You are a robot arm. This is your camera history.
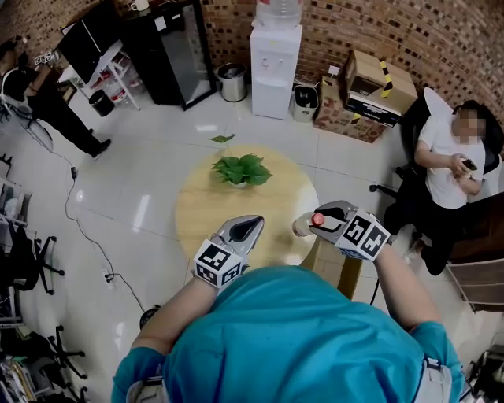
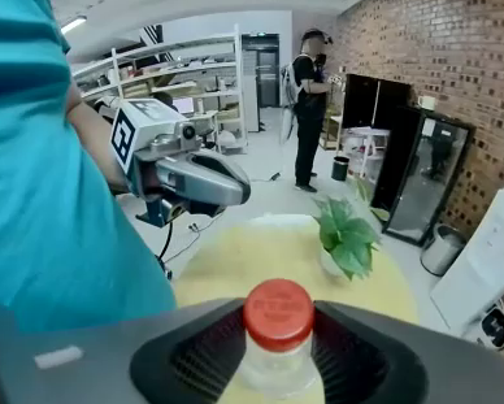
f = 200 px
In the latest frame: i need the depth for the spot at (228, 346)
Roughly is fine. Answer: 9 cm
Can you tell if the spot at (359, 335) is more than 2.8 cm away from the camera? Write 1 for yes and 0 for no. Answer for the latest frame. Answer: 1
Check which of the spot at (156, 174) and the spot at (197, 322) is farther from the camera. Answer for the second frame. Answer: the spot at (156, 174)
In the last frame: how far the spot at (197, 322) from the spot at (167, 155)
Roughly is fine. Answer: 20 cm
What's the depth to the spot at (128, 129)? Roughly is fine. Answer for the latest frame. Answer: 23 cm
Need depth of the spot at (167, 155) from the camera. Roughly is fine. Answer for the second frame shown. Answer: 23 cm
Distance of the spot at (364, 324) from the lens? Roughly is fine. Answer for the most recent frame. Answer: 7 cm
